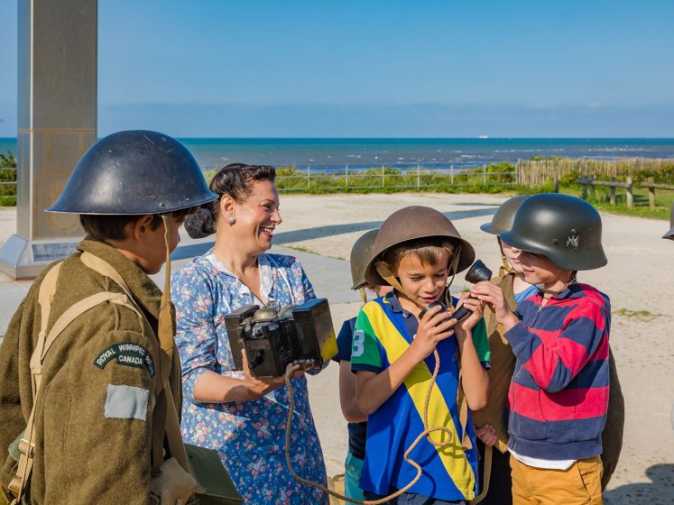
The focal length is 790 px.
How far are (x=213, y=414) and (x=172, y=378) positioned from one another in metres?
0.86

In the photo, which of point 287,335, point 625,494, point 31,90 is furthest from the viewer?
point 31,90

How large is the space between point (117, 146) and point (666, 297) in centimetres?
953

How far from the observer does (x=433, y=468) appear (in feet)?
8.65

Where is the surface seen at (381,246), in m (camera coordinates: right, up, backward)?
(0.15, 0.02, -2.75)

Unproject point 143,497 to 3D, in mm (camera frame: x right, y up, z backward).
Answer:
(-401, -509, -1641)

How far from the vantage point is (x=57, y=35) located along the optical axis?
36.3 ft

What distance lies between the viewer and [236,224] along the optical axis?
9.93 feet

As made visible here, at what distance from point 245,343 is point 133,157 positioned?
66 cm

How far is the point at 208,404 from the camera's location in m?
2.76

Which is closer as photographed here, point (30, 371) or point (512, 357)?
point (30, 371)

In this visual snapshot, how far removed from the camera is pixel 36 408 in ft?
5.50

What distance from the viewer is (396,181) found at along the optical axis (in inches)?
1342

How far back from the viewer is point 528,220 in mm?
3213

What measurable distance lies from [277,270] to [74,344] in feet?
4.78

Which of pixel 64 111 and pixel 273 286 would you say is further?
pixel 64 111

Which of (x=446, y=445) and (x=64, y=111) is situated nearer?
(x=446, y=445)

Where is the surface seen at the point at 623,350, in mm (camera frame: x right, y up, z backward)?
(2791, -952, -7662)

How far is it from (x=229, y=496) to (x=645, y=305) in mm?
8665

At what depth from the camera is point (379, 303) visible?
2.83 m

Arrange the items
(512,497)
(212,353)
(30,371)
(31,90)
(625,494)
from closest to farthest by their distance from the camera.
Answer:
(30,371) → (212,353) → (512,497) → (625,494) → (31,90)

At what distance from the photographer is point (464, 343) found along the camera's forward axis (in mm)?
2656

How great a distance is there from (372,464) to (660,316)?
732 centimetres
